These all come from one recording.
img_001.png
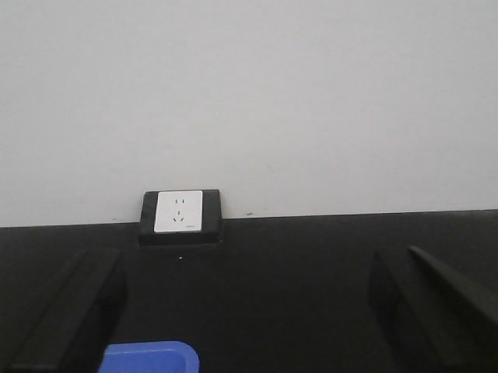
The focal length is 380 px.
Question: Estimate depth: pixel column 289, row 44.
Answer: ~0.662 metres

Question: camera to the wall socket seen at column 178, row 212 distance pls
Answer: ~0.718 metres

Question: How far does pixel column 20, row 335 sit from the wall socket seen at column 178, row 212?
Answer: ~0.650 metres

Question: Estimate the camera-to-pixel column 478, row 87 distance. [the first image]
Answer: ~0.690 metres

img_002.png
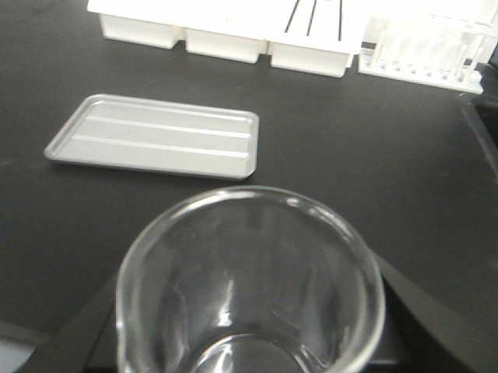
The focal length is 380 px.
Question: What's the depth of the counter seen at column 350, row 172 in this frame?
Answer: ~0.475 metres

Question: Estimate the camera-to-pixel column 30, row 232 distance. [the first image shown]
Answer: ~0.766 metres

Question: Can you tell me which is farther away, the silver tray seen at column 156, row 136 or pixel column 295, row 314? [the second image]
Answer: the silver tray seen at column 156, row 136

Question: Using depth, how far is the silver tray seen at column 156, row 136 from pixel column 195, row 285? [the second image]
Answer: ~0.393 metres

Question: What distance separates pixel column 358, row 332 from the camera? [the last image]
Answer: ~0.086 metres

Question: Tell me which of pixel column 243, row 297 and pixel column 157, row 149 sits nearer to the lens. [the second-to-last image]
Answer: pixel column 243, row 297

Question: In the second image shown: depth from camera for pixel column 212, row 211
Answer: ~0.112 metres

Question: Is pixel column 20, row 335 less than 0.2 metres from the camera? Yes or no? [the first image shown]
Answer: yes

